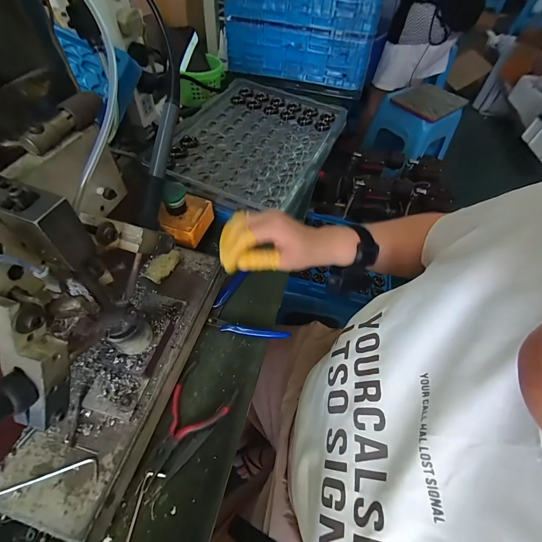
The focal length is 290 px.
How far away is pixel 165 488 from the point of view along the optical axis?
0.285m

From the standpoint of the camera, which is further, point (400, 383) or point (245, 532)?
point (245, 532)

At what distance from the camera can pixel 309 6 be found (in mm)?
659

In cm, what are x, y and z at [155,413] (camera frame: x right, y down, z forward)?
(-11.8, 14.5, 29.4)

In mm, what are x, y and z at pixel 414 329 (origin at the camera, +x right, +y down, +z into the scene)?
(122, 50, 247)

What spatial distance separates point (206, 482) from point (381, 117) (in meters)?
1.460

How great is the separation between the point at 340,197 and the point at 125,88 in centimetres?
76.4

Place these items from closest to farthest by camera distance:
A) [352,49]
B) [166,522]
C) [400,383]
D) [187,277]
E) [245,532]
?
1. [400,383]
2. [166,522]
3. [187,277]
4. [245,532]
5. [352,49]

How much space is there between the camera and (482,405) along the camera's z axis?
0.185 meters

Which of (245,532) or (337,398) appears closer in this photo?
(337,398)

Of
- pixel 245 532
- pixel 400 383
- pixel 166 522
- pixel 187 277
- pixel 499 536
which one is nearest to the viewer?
pixel 499 536

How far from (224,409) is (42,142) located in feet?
0.928

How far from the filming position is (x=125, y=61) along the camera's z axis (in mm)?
448

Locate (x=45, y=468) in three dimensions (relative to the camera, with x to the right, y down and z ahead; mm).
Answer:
(-195, 170, 250)

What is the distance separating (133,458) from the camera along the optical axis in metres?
0.266

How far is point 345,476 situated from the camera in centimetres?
24.3

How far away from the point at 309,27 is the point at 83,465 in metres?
0.899

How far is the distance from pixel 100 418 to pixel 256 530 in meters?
0.294

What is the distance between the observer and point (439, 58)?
1433 millimetres

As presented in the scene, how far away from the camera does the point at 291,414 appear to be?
1.548ft

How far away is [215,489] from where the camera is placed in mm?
288

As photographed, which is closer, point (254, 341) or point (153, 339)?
point (153, 339)

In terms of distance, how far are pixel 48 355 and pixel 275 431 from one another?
0.442 metres
